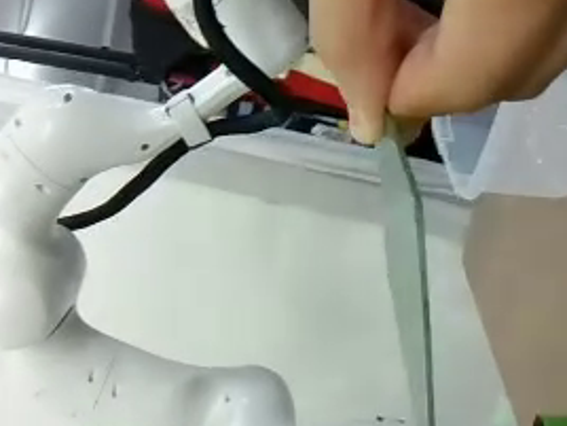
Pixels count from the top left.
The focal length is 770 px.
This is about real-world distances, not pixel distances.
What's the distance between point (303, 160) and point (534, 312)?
Around 1.47 meters.

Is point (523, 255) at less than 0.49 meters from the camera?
Nope.

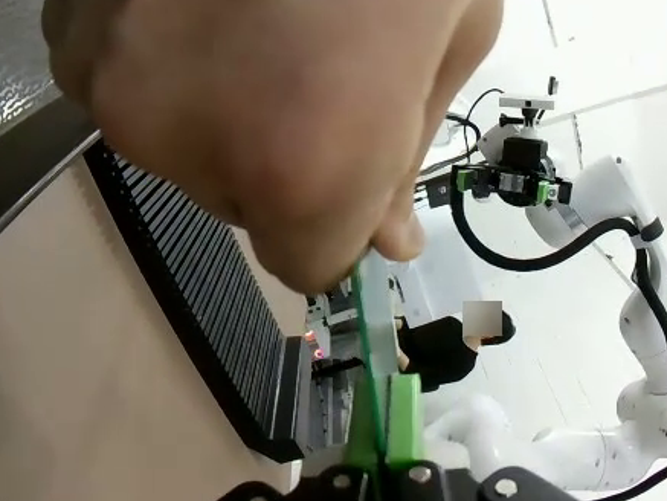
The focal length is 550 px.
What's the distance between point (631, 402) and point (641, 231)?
Around 0.31 meters.

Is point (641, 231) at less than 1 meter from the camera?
Yep.

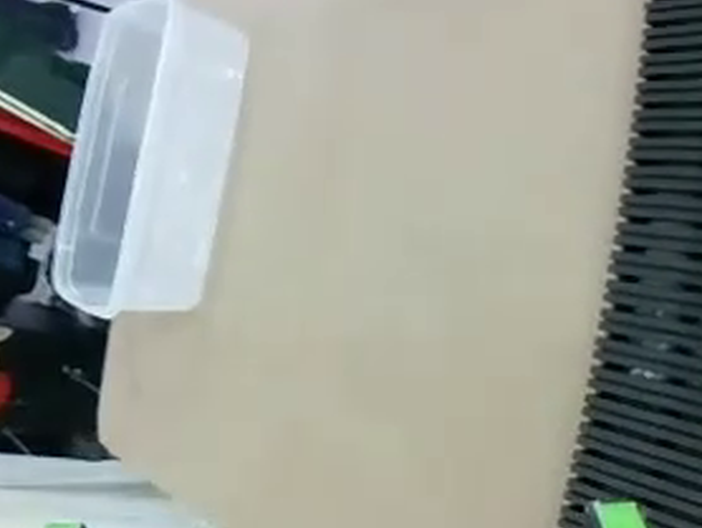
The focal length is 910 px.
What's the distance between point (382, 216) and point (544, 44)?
Around 0.19 meters.

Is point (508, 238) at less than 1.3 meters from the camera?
Yep.

